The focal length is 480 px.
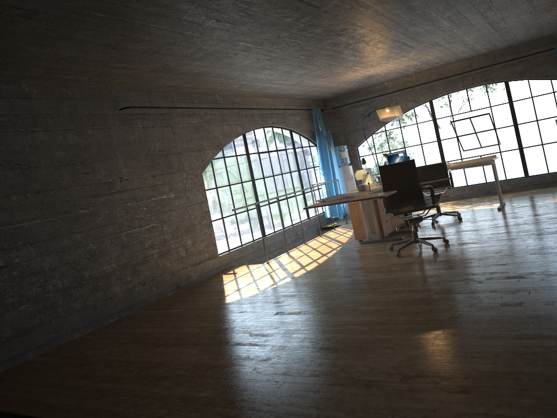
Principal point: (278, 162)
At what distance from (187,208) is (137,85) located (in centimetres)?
171

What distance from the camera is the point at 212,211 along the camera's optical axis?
120ft

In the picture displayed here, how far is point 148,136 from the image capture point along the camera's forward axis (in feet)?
19.5

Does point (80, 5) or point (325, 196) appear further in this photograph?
point (325, 196)

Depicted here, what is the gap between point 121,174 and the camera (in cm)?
548

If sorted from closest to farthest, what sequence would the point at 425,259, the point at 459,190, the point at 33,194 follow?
the point at 33,194
the point at 425,259
the point at 459,190

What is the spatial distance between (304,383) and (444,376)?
0.75m

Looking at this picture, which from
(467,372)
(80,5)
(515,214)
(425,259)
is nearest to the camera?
(467,372)

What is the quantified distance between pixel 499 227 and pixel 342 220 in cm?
395

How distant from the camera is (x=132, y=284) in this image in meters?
5.34

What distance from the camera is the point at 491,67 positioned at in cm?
861

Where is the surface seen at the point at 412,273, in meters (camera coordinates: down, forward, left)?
(1.04, 4.50, -1.25)

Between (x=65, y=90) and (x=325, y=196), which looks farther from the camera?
(x=325, y=196)

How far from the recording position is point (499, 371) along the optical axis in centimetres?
236

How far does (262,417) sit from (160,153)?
13.7 feet

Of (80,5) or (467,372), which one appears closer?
(467,372)

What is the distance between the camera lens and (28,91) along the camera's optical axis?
4.72 meters

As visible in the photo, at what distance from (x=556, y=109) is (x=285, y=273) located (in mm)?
16285

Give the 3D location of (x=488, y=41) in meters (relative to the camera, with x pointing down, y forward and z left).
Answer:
(-1.87, 7.46, -3.26)

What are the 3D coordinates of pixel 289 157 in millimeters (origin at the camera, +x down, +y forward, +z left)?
(-429, 38893, -903)

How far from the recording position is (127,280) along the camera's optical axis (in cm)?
529

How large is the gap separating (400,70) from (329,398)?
6.94 meters

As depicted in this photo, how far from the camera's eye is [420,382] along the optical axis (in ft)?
7.91
